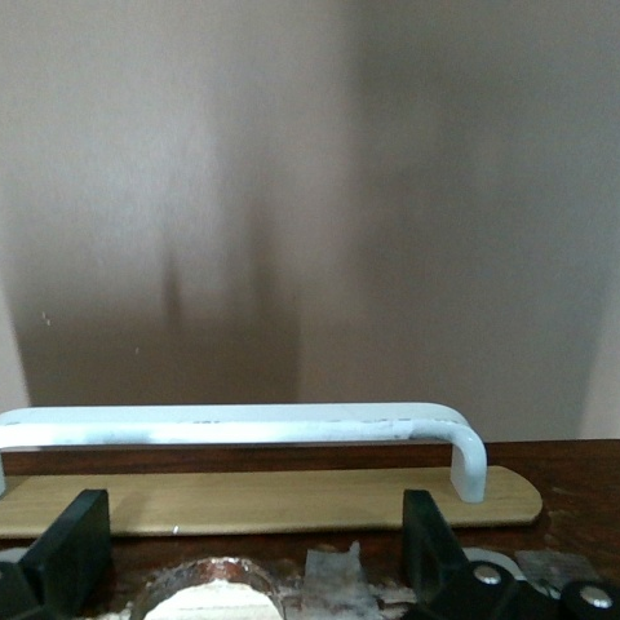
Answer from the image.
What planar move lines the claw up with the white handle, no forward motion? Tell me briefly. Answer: Move the gripper 68 millimeters left and 27 millimeters up.
